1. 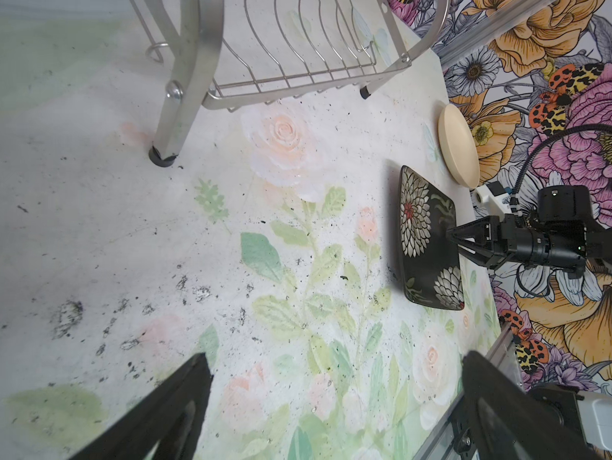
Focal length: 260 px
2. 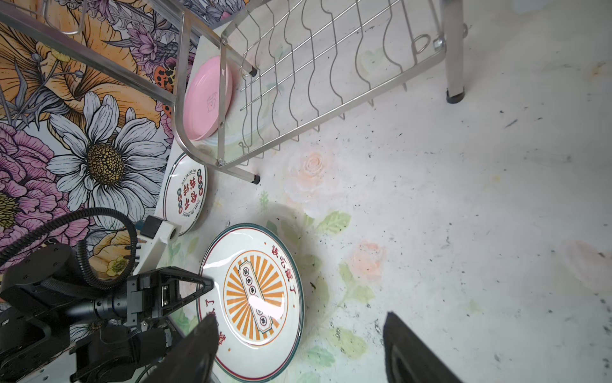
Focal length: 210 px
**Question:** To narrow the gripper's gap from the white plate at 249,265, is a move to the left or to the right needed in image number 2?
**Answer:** left

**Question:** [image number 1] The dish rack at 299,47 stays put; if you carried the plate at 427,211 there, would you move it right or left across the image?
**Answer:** left

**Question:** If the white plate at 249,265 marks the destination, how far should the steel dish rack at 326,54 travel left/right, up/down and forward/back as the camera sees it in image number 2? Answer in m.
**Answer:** left: 0.120 metres / down: 0.316 metres / back: 0.017 metres

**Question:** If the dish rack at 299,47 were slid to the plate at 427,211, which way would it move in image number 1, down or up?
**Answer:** down

